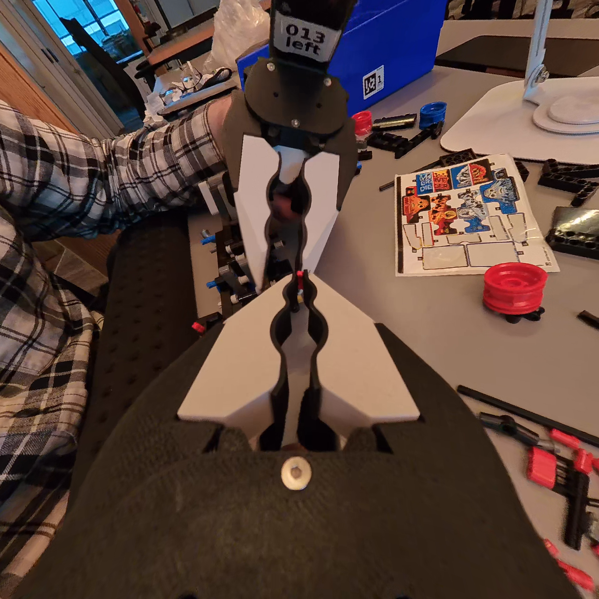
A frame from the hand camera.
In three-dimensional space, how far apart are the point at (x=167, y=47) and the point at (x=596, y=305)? 212.1 cm
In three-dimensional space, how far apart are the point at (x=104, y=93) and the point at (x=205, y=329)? 682.9 cm
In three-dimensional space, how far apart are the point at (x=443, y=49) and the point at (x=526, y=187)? 45.6 cm
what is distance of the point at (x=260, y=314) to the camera 9.9 cm
